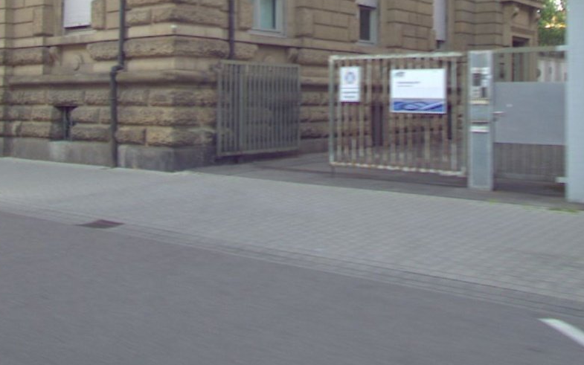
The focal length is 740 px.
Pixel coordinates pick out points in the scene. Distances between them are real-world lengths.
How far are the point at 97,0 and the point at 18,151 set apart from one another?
4199 millimetres

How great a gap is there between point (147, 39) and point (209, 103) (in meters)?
1.78

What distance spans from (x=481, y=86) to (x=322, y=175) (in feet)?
11.7

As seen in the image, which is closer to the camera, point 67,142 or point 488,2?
point 67,142

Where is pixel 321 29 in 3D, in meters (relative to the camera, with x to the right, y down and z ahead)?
(0.74, -3.72, 18.39)

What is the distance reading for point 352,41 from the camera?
19474 mm

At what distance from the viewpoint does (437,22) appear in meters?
24.4

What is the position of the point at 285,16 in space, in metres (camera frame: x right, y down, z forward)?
(-0.16, -3.95, 17.91)

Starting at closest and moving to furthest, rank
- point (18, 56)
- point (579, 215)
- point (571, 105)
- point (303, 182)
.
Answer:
point (579, 215) → point (571, 105) → point (303, 182) → point (18, 56)

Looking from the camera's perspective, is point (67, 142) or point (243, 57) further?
point (67, 142)

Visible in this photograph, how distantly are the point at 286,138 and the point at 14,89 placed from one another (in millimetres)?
7003

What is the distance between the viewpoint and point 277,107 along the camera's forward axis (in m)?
16.8

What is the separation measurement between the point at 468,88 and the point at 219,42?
5.70 m

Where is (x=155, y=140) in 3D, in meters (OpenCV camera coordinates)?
(-2.69, -0.80, 14.54)

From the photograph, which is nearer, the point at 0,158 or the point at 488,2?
the point at 0,158

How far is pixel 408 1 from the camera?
21.7m

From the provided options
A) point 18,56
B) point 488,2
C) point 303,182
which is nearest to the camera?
point 303,182

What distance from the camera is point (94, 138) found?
15.9 metres

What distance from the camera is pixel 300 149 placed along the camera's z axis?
56.7 feet

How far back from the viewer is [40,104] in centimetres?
1733

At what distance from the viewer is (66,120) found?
17.2 m

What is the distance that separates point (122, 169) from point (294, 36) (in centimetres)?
550

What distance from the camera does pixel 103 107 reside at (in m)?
15.9
